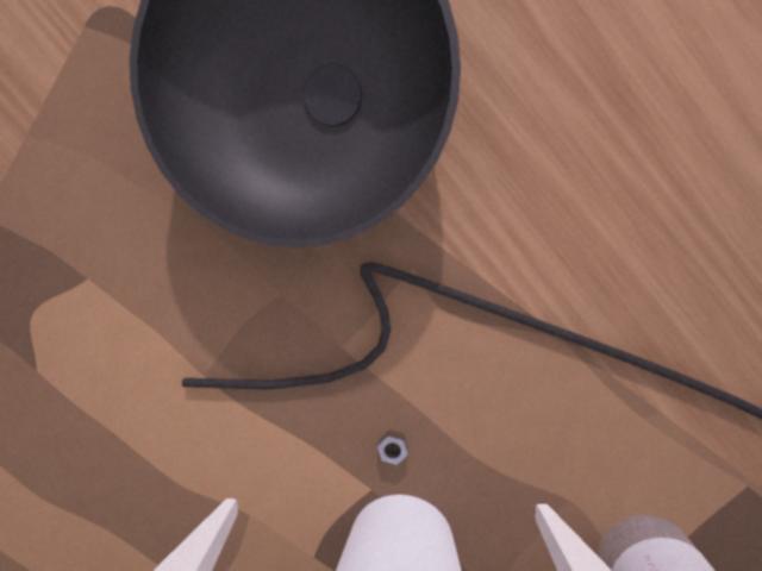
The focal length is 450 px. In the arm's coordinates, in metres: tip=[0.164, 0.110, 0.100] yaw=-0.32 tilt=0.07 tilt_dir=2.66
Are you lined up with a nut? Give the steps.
Nut: at (393, 455)
Spot straight below the gripper: (394, 429)
Error right in the picture ≈ 0.000 m
Error up in the picture ≈ -0.012 m
Picture right, in the arm's axes = (cos(yaw), sin(yaw)) = (cos(-0.32), sin(-0.32)) = (0.949, -0.315)
Picture up, in the arm's axes = (-sin(yaw), cos(yaw)) = (0.315, 0.949)
Move = error right × picture right + error up × picture up = 0.000 × (0.949, -0.315) + (-0.012) × (0.315, 0.949) = (-0.004, -0.011) m
New position = tip + move = (0.164, 0.110) + (-0.004, -0.011) = (0.160, 0.099) m
Length of the move = √((-0.004)² + (-0.011)²) = 0.012 m
Lined up (within 0.02 m)? 0.012 < 0.02, so yes
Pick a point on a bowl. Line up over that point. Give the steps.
Bowl: at (261, 124)
Spot straight below the gripper: (394, 429)
Error right in the picture ≈ -0.060 m
Error up in the picture ≈ 0.140 m
Picture right, in the arm's axes = (cos(yaw), sin(yaw)) = (cos(-0.32), sin(-0.32)) = (0.949, -0.315)
Picture up, in the arm's axes = (-sin(yaw), cos(yaw)) = (0.315, 0.949)
Move = error right × picture right + error up × picture up = -0.060 × (0.949, -0.315) + 0.140 × (0.315, 0.949) = (-0.013, 0.152) m
New position = tip + move = (0.164, 0.110) + (-0.013, 0.152) = (0.151, 0.262) m
Length of the move = √((-0.013)² + 0.152²) = 0.153 m
Lined up before moving (within 0.02 m)? 0.153 ≥ 0.02, so no
